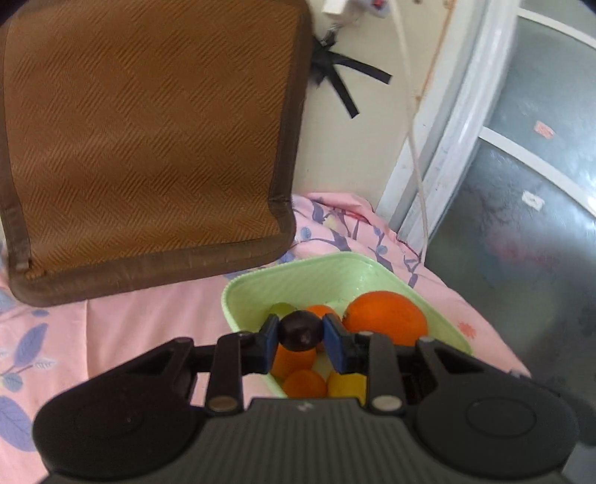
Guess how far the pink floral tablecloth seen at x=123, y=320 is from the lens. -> ~19.6 centimetres.
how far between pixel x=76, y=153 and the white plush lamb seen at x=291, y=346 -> White plush lamb not found.
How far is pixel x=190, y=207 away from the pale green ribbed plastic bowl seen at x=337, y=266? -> ~18.6 centimetres.
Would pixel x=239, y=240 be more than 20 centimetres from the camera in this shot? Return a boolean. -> True
